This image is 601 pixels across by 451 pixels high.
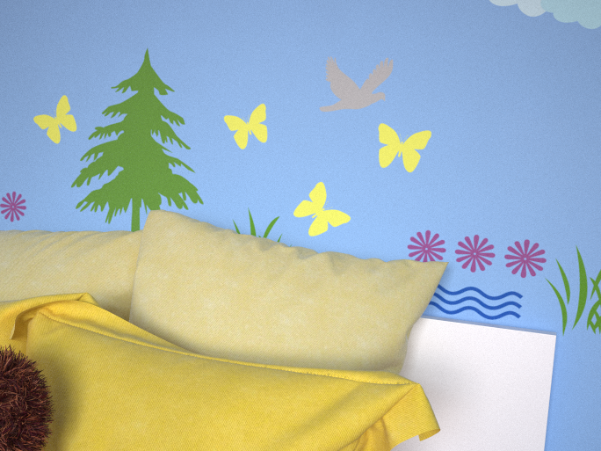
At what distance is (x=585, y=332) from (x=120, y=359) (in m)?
0.89

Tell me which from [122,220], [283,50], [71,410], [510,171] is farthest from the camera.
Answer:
[122,220]

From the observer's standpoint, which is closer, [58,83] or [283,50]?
[283,50]

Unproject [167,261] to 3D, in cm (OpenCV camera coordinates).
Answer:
(-25, 7, 143)

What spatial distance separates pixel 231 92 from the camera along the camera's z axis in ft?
5.69

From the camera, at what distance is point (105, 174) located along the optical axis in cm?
183

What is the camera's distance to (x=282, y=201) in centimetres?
169

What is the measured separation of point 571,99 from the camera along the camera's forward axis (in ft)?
4.96

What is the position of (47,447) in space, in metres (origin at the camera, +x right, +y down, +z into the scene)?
(-0.36, 0.32, 1.09)

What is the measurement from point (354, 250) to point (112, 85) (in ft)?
2.30

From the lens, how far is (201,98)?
176 centimetres

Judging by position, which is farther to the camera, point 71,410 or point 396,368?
point 396,368

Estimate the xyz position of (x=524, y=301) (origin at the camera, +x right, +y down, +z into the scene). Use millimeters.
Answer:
(438, 148, 1532)

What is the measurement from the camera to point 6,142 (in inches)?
75.7

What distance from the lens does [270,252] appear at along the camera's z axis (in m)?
1.42

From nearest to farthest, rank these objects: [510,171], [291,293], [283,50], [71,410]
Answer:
[71,410] < [291,293] < [510,171] < [283,50]

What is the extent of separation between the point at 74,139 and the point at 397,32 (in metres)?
0.80

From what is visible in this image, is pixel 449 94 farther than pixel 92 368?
Yes

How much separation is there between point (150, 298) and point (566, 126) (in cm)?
85

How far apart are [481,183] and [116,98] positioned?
2.83ft

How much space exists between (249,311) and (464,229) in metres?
0.50

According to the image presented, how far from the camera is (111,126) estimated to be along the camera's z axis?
1829mm

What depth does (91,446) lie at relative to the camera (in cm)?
102
